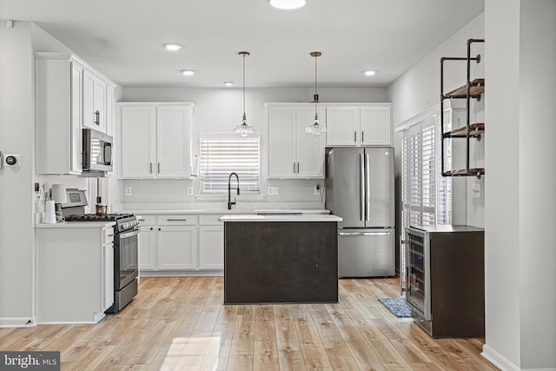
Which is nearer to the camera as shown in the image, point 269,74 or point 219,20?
point 219,20

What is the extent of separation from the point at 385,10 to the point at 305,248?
234cm

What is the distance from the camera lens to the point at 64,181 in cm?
517

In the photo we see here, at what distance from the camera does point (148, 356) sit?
358 centimetres

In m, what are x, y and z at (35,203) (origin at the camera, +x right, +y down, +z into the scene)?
(-2.10, 0.16, 4.48)

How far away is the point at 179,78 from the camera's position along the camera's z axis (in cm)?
684

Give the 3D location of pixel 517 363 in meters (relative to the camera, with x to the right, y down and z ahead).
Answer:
(1.43, 1.07, 3.11)

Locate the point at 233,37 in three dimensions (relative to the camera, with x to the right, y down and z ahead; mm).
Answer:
(-432, -1426, 5008)

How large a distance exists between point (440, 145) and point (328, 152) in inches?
84.8

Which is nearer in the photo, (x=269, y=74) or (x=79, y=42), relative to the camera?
(x=79, y=42)

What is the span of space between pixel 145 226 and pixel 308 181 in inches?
92.9

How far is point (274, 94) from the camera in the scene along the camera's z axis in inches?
294

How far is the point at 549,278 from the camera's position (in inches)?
122

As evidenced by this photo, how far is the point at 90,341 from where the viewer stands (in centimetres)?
395

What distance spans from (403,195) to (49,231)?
4095mm

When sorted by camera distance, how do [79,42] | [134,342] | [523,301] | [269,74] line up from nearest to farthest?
1. [523,301]
2. [134,342]
3. [79,42]
4. [269,74]

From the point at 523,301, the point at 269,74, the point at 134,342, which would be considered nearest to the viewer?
the point at 523,301

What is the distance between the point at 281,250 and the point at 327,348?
5.03 feet

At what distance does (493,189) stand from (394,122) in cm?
371

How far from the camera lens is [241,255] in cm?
513

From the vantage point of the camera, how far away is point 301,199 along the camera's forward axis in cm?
748

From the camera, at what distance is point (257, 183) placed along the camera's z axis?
24.5 ft
